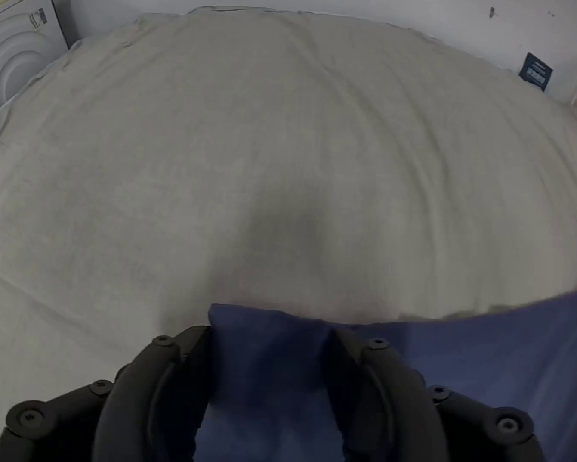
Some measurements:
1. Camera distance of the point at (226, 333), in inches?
Roughly 4.2in
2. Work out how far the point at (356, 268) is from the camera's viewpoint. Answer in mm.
Roughly 124mm
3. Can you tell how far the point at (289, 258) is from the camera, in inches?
Roughly 4.9in
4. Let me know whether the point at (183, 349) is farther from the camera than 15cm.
No
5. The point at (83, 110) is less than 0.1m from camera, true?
No
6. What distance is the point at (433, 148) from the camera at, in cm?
Roughly 17.6cm
